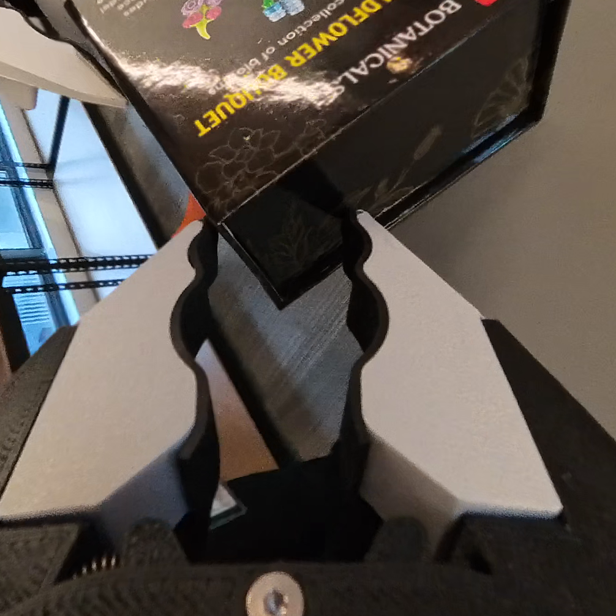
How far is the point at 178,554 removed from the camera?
0.060 m

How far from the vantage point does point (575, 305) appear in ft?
0.554

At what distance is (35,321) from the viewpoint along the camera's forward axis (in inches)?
81.75

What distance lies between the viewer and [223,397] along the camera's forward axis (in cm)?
156.9

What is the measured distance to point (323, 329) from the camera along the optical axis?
1.333 meters

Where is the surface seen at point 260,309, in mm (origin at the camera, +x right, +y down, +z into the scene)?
(-153, -6, 1523)

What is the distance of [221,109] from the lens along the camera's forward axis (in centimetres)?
12.4

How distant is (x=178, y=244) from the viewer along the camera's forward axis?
0.377 ft

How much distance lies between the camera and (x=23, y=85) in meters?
0.201

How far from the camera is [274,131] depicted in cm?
11.8

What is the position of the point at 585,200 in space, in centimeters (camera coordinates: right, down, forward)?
(8.9, -3.6, 16.2)
